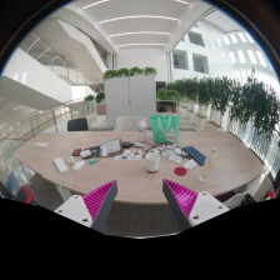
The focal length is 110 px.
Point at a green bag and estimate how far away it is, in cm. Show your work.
Pixel: (164, 126)
Edges: (151, 129), (178, 129)
Size in the image = 178 - 151 = 27 px
Real size ≈ 24.8 cm
Depth = focal length × real size / size in the image = 110 × 24.8 / 27 = 101.0 cm
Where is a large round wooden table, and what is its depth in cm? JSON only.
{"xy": [125, 181], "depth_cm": 60.9}
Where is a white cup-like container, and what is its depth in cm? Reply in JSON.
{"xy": [153, 160], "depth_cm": 63.4}
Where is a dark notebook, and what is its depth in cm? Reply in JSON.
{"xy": [195, 155], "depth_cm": 80.3}
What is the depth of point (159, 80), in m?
6.61
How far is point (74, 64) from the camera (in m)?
4.02
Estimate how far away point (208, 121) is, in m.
3.08
